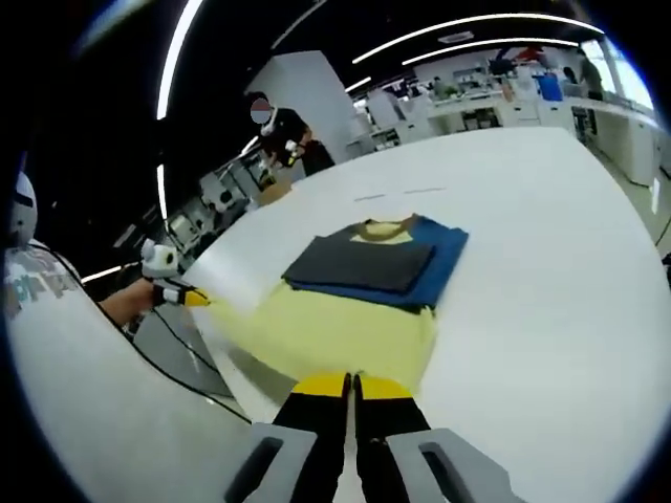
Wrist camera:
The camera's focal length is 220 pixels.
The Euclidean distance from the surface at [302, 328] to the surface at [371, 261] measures 0.15 metres.
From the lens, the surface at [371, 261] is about 0.36 metres away.
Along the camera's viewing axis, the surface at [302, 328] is 0.33 metres out.
